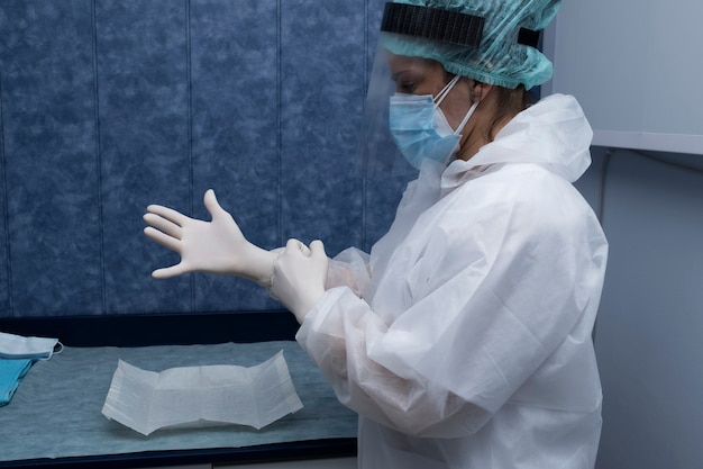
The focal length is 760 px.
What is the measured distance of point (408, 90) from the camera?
1.24 metres

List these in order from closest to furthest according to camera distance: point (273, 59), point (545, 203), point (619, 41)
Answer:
1. point (545, 203)
2. point (619, 41)
3. point (273, 59)

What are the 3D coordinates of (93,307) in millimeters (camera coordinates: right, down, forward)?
(-636, 180, 1869)

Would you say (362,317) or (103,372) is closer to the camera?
(362,317)

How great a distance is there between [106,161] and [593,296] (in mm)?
1226

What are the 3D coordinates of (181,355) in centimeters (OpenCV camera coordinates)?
(-41, 29, 181)

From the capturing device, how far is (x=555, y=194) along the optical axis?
1057 millimetres

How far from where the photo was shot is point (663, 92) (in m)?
1.36

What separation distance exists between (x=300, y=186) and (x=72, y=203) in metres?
0.55

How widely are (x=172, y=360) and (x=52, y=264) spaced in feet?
1.25

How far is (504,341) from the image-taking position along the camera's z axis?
3.27 ft

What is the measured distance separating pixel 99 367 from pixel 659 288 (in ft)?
3.92

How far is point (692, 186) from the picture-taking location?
130 centimetres

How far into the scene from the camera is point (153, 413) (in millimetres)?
1414

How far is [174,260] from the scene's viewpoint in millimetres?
1874

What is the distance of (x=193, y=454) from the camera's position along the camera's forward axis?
131 cm

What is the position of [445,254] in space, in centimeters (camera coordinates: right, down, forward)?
(13, 3, 104)

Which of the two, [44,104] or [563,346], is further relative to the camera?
[44,104]

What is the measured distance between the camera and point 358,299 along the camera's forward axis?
3.74ft

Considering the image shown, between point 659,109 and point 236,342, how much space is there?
1.14 meters

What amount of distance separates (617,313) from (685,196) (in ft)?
1.15

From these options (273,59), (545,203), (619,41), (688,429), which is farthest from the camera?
(273,59)

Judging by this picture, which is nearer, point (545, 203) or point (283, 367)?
point (545, 203)
